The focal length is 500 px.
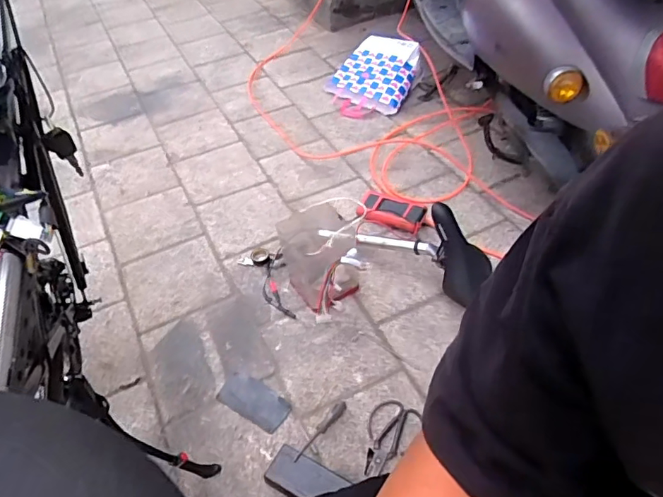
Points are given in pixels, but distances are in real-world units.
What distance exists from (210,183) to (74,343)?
0.92 m

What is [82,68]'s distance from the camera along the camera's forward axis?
207.8 centimetres

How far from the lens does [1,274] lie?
0.43 meters

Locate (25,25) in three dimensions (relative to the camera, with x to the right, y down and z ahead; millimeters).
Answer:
(-1439, -1051, 2304)

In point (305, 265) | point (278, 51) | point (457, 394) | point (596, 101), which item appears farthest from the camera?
point (278, 51)

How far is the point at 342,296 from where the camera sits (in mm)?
1213

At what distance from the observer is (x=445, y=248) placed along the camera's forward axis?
1.12 meters

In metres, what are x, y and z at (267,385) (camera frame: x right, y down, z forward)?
(-0.138, 0.297, 1.072)

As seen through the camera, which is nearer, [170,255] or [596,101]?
[596,101]

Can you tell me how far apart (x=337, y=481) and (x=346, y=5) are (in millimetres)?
1977

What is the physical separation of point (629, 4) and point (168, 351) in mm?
1147

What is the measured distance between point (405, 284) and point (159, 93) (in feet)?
4.36

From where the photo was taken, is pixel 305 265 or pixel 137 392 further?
pixel 305 265

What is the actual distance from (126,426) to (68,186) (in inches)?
35.73

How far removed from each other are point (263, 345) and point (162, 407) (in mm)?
252

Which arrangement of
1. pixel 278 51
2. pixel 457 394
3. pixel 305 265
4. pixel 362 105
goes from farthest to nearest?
1. pixel 278 51
2. pixel 362 105
3. pixel 305 265
4. pixel 457 394

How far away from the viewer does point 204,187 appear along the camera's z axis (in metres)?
1.55

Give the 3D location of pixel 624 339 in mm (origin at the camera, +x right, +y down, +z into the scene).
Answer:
(136, 42, 233)

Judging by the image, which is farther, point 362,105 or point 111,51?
point 111,51

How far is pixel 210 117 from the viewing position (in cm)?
180.1

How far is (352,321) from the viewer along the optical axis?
3.848 feet

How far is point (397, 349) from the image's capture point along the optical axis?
3.646ft

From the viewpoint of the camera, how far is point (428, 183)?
1493 mm
